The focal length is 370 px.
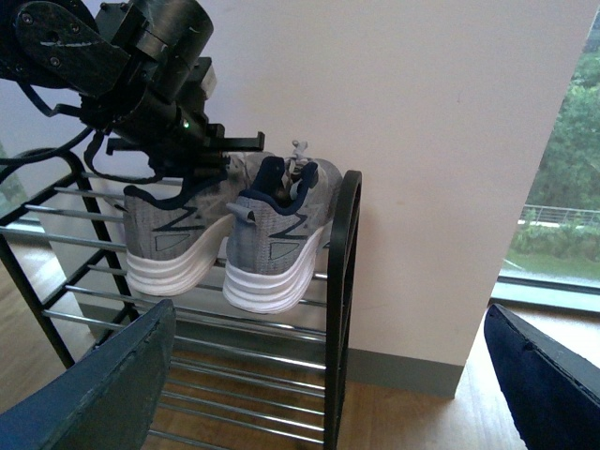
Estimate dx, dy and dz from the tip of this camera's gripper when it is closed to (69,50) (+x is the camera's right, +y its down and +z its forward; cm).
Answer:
(-14.7, -13.1, 12.3)

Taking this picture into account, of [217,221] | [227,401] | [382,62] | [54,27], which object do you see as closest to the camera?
[54,27]

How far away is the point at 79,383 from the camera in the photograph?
68 mm

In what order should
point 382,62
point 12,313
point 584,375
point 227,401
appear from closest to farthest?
point 584,375
point 382,62
point 227,401
point 12,313

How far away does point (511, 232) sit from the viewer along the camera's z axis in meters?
0.549

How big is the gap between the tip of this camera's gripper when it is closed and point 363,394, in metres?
0.820

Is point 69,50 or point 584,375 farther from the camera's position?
point 69,50

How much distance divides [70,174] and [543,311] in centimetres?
116.4

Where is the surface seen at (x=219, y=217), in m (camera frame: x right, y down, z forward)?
(-0.077, -0.011, 0.359)

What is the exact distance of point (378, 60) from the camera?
46.4cm

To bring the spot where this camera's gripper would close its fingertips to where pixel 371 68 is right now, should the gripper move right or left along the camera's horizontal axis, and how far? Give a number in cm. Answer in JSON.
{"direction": "right", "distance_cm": 8.2}

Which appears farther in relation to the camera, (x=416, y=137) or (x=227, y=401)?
(x=227, y=401)

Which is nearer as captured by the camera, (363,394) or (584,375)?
(584,375)

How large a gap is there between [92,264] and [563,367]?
759 millimetres

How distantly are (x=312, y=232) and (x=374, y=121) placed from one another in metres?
0.227

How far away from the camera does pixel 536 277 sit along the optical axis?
1000 mm

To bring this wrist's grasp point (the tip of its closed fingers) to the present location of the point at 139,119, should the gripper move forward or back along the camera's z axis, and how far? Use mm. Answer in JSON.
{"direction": "forward", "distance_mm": 173}

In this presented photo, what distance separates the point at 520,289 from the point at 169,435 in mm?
965

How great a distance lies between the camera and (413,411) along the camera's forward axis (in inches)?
31.44

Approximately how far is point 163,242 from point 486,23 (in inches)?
16.80

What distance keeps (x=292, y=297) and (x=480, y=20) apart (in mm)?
377

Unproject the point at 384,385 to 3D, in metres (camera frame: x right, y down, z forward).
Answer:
(0.189, 0.350, 0.831)

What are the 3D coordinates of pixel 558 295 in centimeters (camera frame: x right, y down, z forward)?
(71.8, 18.5, 102.9)

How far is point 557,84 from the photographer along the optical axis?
44.1 cm

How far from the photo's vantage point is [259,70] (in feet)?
1.629

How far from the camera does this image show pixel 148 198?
345 mm

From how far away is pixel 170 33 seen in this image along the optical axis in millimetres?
258
